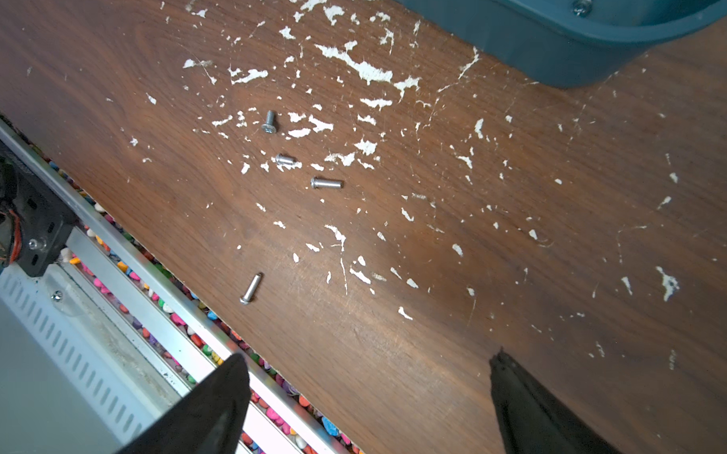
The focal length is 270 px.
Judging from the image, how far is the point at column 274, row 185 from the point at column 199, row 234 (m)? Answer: I get 0.080m.
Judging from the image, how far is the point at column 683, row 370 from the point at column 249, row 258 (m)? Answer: I get 0.290m.
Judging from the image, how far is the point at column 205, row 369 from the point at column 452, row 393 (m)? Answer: I get 0.198m.
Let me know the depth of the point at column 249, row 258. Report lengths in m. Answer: Roughly 0.220m.
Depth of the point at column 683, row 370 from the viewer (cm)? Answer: About 15.4cm.
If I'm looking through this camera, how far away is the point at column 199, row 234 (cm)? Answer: Its depth is about 23.2cm.
